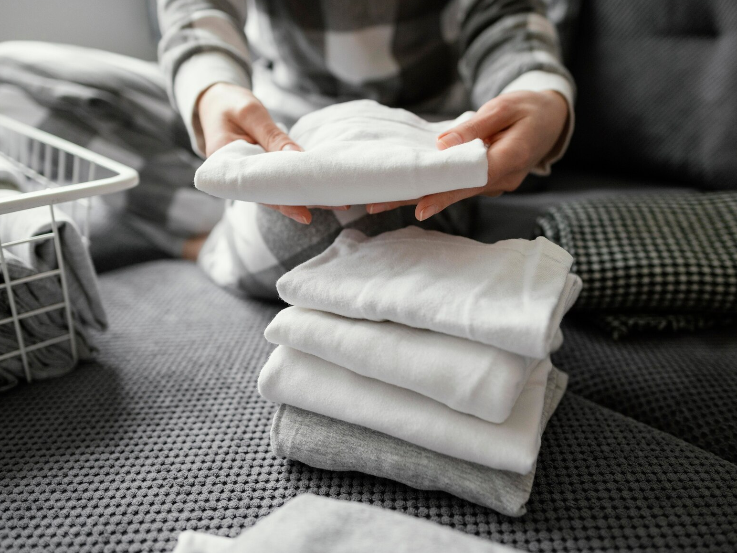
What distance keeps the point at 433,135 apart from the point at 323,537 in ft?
1.22

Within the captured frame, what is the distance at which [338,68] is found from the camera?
843 mm

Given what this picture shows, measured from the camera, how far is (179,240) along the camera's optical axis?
35.9 inches

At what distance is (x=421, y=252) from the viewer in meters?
0.49

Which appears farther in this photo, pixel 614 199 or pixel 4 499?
pixel 614 199

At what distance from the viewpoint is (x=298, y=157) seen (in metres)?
0.44

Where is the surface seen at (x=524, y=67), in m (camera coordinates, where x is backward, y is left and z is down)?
(-0.69, -0.19, -0.26)

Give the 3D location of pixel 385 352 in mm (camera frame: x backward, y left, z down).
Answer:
(-412, -13, 57)

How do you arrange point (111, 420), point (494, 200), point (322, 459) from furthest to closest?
point (494, 200)
point (111, 420)
point (322, 459)

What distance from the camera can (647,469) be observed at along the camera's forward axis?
0.46 m

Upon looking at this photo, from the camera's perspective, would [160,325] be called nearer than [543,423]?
No

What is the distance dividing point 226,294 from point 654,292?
0.54m

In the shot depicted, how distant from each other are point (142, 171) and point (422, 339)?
2.15ft

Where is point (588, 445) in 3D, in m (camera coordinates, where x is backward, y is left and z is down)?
(-0.48, -0.19, 0.15)

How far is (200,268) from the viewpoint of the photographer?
851 mm

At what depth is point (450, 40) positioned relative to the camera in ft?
2.89

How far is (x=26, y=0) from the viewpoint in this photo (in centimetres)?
113

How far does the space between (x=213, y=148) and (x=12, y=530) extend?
36 cm

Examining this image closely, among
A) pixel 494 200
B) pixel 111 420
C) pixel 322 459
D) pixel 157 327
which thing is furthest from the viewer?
pixel 494 200

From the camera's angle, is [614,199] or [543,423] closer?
[543,423]

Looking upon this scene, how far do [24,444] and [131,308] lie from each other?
0.26m

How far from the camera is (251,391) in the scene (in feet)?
1.87

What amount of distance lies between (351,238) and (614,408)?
0.32 m
